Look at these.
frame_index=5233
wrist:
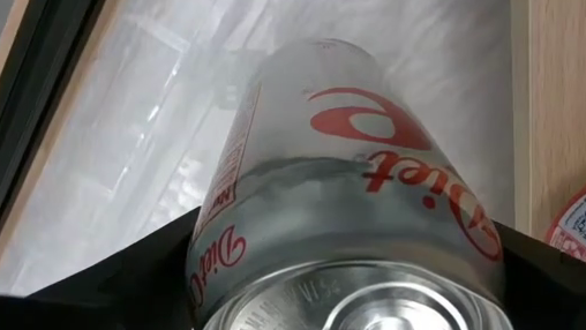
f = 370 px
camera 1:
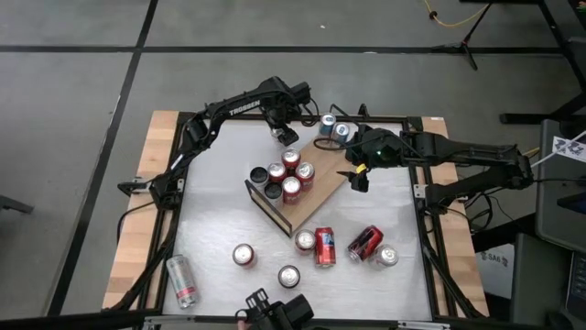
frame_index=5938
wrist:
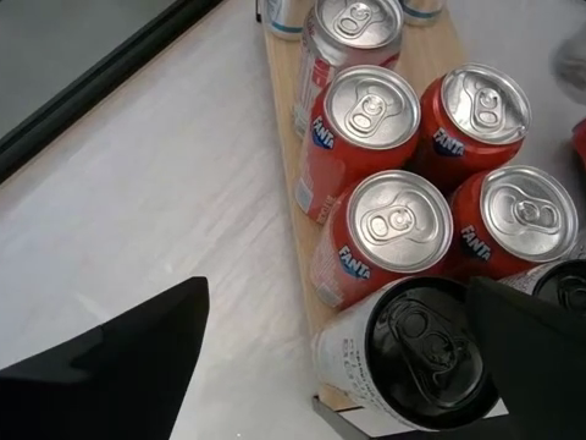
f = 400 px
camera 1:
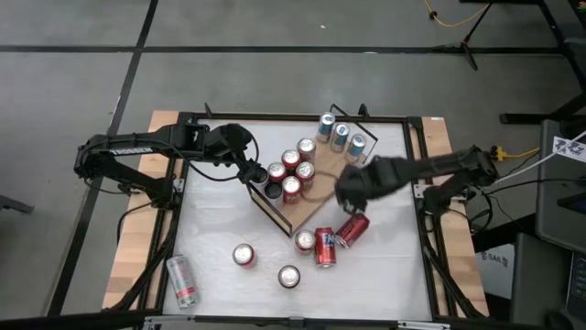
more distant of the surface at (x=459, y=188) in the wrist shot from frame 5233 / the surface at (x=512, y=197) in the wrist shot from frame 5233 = surface at (x=512, y=197) in the wrist shot from frame 5233
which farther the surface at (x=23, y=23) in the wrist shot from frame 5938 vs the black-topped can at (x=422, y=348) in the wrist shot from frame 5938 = surface at (x=23, y=23) in the wrist shot from frame 5938
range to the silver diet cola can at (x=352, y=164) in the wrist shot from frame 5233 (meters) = 0.070
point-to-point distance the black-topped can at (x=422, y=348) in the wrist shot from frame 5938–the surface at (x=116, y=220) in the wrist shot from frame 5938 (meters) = 0.293
